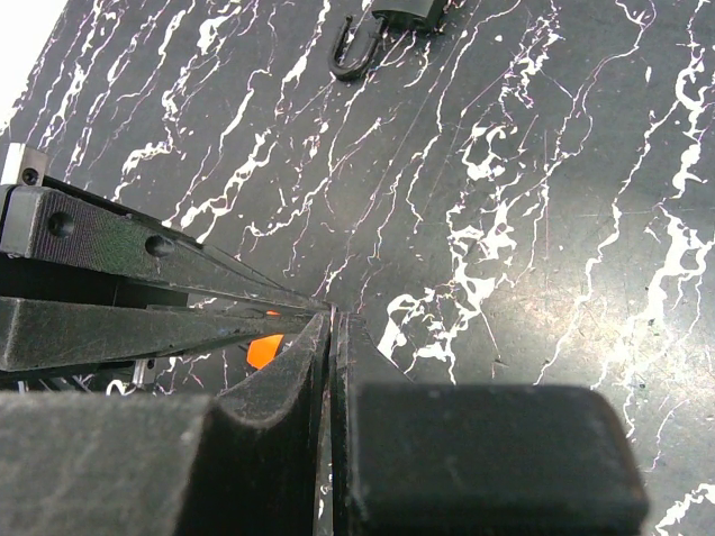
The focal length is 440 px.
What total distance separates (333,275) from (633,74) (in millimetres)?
240

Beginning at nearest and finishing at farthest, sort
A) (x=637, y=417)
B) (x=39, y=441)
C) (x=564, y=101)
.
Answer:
(x=39, y=441) → (x=637, y=417) → (x=564, y=101)

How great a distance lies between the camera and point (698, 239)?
25.0cm

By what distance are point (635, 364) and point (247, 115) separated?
0.353 meters

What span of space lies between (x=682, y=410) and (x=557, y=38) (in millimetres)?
249

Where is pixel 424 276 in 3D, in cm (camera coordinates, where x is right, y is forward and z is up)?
(4.6, 30.5, -0.6)

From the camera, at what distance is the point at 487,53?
1.059 feet

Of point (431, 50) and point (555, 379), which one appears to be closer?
point (555, 379)

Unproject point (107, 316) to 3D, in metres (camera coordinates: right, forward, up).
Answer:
(-0.086, 0.150, -0.017)

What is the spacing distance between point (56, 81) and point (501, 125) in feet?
1.705

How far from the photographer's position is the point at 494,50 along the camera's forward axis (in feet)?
1.053

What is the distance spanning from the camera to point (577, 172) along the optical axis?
282 millimetres

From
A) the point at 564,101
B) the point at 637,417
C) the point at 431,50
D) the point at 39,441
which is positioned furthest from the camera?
the point at 431,50

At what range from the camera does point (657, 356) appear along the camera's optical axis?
246 millimetres

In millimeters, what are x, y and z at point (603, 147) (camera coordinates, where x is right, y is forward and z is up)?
(156, 280, 76)

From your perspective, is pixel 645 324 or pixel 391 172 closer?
pixel 645 324

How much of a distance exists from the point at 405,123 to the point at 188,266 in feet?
0.732

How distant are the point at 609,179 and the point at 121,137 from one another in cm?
44.8

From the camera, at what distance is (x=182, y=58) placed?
445 millimetres

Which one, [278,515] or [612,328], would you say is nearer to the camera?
[278,515]

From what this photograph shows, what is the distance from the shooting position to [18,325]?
0.129 meters

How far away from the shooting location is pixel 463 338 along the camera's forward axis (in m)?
0.287

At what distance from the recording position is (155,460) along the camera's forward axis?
0.031m
